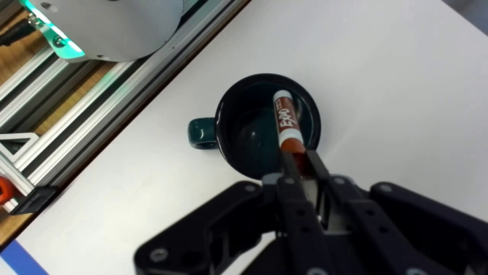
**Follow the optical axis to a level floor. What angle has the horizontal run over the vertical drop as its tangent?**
approximately 9 deg

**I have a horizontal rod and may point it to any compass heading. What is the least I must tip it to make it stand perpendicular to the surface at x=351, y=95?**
approximately 90 deg

